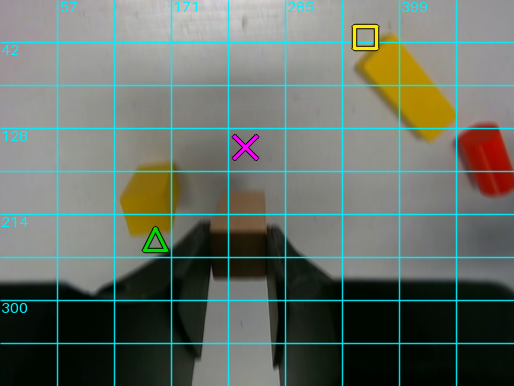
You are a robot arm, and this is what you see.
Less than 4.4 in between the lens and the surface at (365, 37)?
No.
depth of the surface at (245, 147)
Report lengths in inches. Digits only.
8.6
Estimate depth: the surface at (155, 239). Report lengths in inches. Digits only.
9.5
